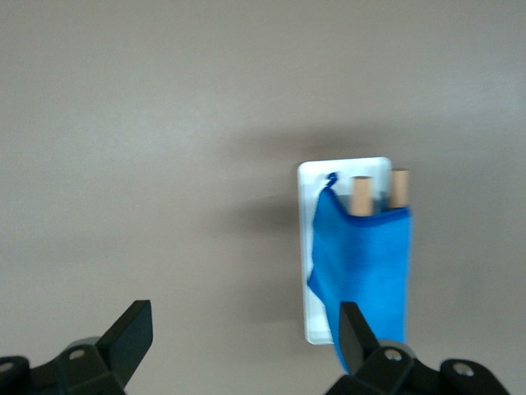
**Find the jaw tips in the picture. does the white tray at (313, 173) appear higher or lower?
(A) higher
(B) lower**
A

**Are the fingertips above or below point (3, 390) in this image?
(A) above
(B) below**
A

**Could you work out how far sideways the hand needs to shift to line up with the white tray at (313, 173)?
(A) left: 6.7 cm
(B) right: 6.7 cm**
B

